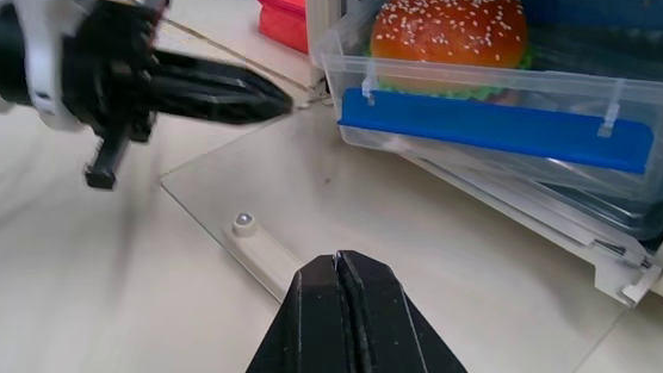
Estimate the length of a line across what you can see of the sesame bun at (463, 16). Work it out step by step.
Real size ~ 8.3 cm
Edges: (379, 11), (525, 21)
Size in pixels = sqrt((525 - 379)**2 + (21 - 11)**2) = 146 px
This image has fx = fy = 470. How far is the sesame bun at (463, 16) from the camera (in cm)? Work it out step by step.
Distance from the camera = focal length * real size / size in pixels = 470 * 8.3 / 146 = 26.7 cm
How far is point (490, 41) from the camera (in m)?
0.252
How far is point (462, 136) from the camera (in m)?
0.224
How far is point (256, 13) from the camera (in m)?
0.559
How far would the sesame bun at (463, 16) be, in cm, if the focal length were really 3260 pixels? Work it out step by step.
Distance from the camera = focal length * real size / size in pixels = 3260 * 8.3 / 146 = 185.3 cm
